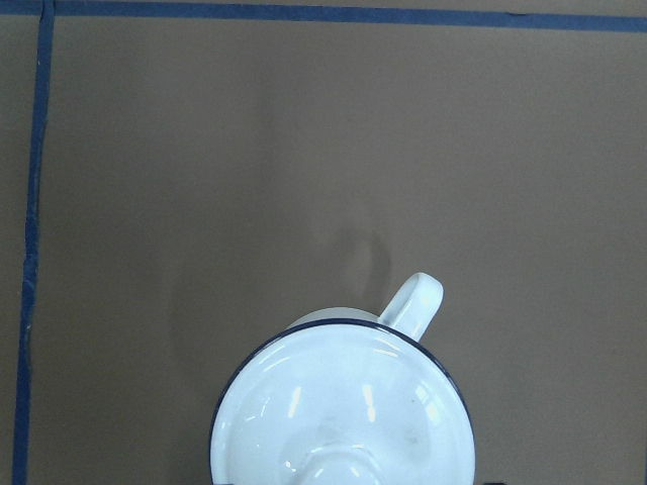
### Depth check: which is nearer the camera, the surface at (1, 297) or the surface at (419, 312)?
the surface at (419, 312)

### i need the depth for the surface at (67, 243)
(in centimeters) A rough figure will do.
30 cm

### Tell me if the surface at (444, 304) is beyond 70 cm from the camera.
no

